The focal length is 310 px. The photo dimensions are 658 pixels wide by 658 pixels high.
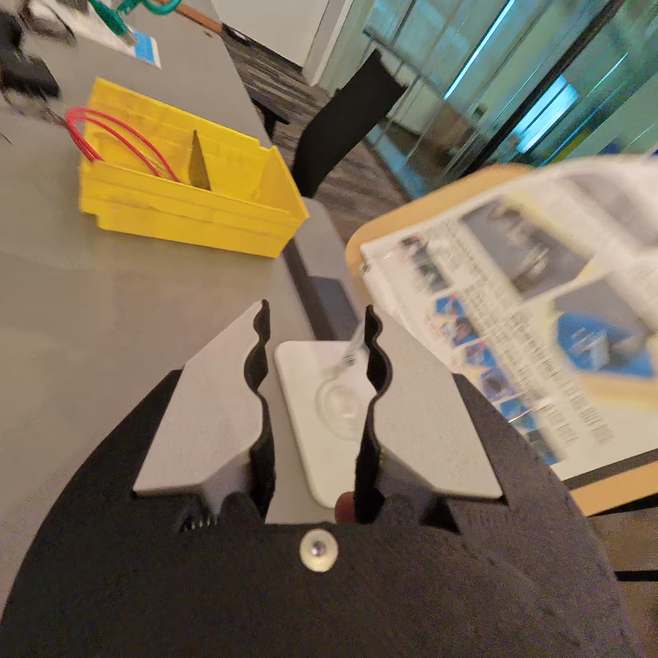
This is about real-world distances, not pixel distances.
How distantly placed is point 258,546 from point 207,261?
481 millimetres

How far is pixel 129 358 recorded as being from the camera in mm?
329

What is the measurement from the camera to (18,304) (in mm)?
303

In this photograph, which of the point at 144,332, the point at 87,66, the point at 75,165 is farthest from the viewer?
the point at 87,66

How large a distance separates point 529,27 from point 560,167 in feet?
24.06

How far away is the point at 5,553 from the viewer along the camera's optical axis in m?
0.21

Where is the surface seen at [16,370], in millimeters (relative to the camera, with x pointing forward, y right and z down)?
(270, -287, 38)

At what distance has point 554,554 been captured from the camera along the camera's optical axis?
0.05m

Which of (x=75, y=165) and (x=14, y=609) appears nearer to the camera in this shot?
(x=14, y=609)

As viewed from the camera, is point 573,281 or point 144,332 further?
point 144,332

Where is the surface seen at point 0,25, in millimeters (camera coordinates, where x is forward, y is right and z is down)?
(648, -702, -645)

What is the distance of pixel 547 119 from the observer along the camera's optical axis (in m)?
4.97

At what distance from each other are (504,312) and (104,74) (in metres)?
1.03

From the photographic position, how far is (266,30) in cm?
409.5

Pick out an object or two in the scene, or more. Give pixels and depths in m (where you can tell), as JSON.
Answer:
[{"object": "plug", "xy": [123, 32]}, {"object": "grey table", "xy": [67, 307], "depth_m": 0.327}, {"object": "black chair", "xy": [339, 126], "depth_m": 1.139}, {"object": "printed sheet", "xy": [528, 307], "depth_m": 0.305}, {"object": "yellow bin", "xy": [187, 202], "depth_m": 0.408}, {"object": "red cord", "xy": [131, 148]}]

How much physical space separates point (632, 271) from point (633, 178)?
0.510 ft

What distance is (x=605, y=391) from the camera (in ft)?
0.86

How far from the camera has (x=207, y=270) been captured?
464 mm
